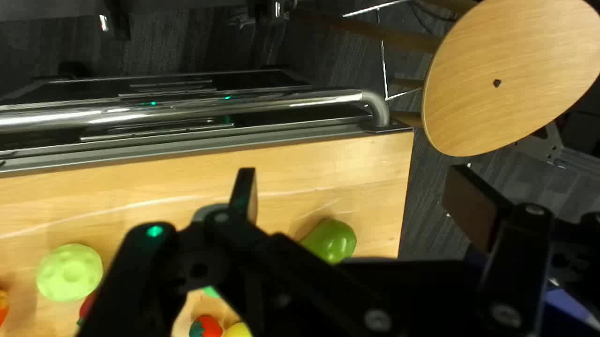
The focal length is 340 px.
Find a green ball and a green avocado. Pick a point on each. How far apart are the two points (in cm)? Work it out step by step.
Green ball: pixel (69, 269), depth ≈ 38.1 cm
Green avocado: pixel (330, 241), depth ≈ 47.9 cm
Offset in the image plane ≈ 29.7 cm
Depth offset = 47.9 − 38.1 = 9.8 cm
Distance = √(offset in the image plane² + depth offset²) = √(29.7² + 9.8²) = 31.3 cm
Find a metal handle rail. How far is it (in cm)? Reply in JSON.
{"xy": [19, 120], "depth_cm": 38.0}
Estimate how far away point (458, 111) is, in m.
0.655
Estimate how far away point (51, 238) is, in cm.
41.1
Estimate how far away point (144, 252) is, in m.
0.094
